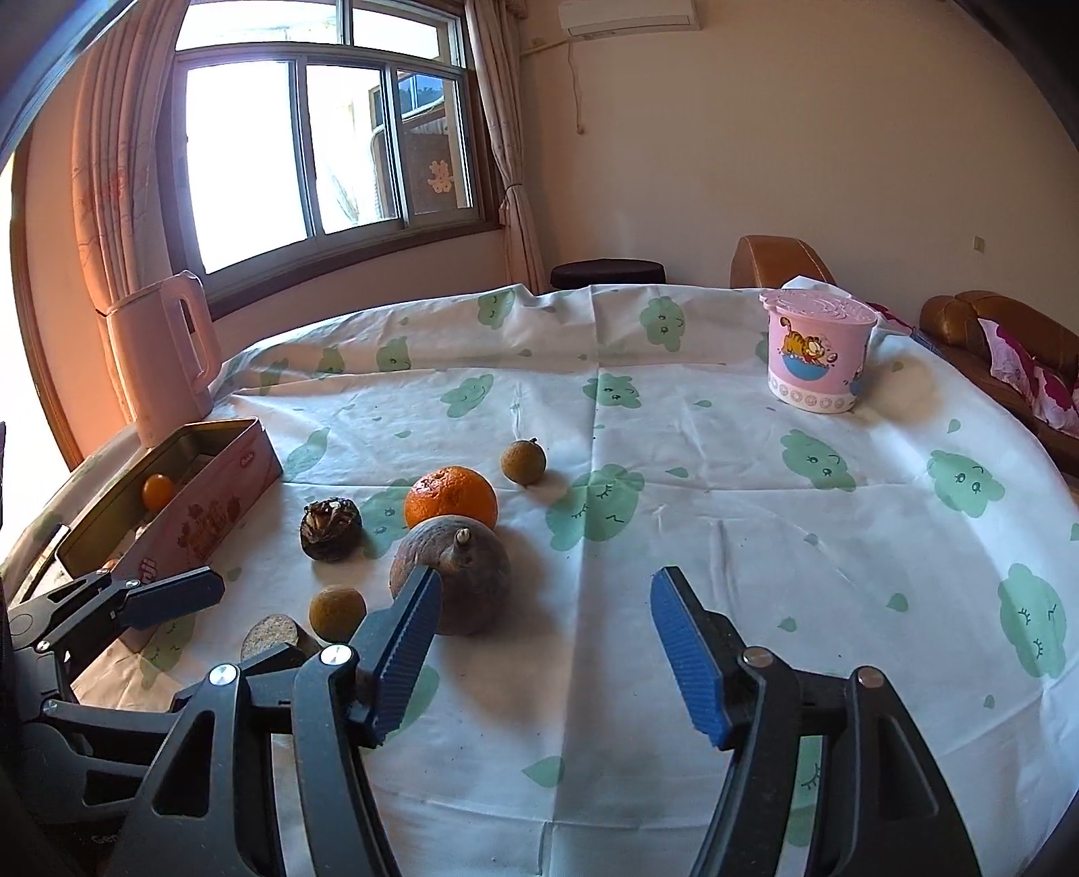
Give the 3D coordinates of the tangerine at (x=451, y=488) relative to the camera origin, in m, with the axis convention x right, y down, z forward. [-0.043, 0.011, 0.188]
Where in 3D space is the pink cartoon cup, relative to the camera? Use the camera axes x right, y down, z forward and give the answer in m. [0.201, -0.096, 0.244]
